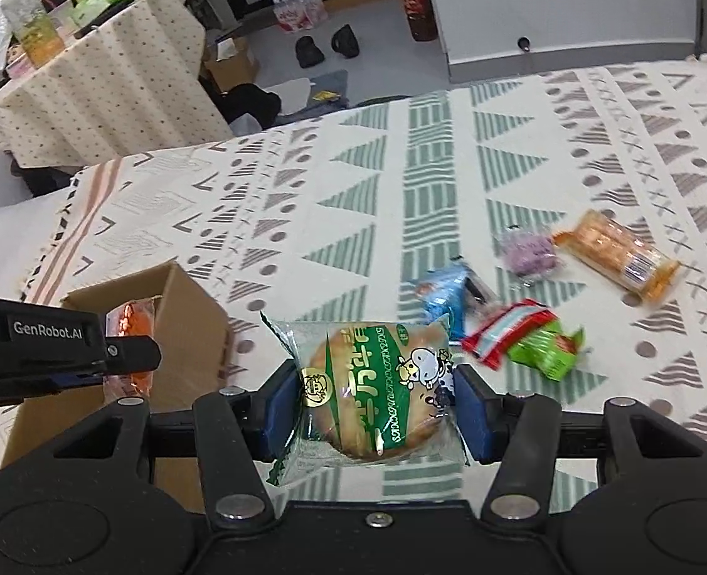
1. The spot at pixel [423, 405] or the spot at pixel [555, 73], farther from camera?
The spot at pixel [555, 73]
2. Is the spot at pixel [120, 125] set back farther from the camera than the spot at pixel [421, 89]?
No
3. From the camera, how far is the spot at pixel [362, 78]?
66.9 inches
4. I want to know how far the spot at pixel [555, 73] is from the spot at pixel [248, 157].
17.5 inches
